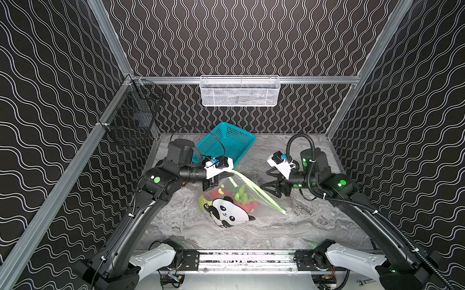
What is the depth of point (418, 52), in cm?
65.5
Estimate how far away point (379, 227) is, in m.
0.43
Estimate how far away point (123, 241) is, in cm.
39.1
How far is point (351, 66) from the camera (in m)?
0.92
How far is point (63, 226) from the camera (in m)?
0.59
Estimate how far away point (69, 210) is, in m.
0.60
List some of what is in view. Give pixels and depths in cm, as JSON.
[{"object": "white wire mesh basket", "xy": [240, 90], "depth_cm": 104.3}, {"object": "black wire mesh basket", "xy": [128, 122], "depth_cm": 95.5}, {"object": "silver base rail", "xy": [194, 262], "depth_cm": 75.5}]
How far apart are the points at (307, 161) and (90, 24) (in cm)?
94.9
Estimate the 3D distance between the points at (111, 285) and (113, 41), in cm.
92.0
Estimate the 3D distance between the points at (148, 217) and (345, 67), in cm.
108.8
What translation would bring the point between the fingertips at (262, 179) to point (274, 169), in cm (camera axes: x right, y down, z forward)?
4.2, -3.9, -0.6
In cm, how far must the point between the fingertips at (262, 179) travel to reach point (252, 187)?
7.1
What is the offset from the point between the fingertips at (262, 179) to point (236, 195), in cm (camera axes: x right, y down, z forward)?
-10.1, 5.7, -1.6
